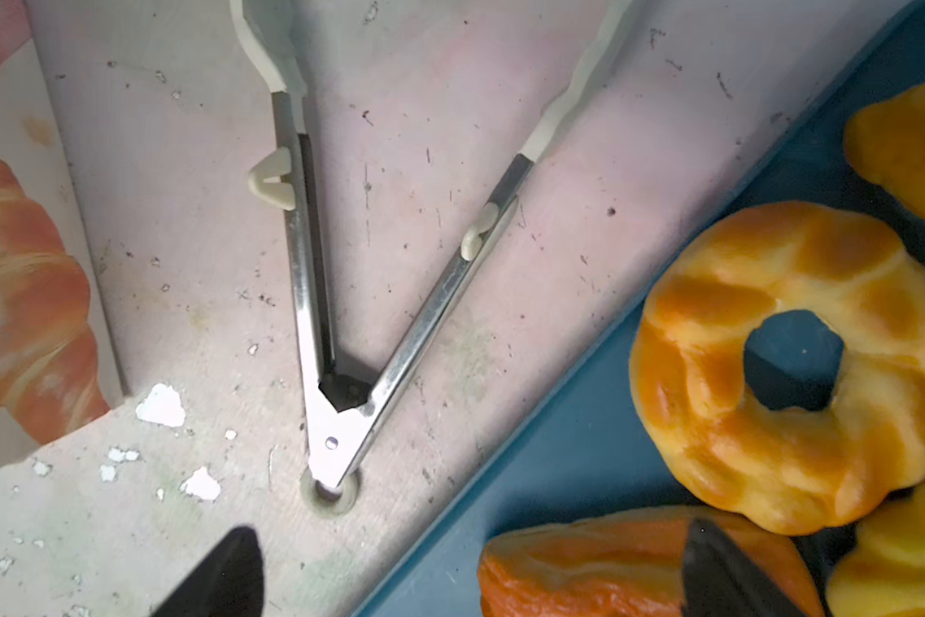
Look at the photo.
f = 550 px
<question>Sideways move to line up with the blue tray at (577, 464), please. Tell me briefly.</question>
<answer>4.6 centimeters to the right, approximately.</answer>
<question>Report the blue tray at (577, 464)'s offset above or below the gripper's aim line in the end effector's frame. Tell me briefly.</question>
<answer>It's 8.2 centimeters down in the gripper's frame.</answer>
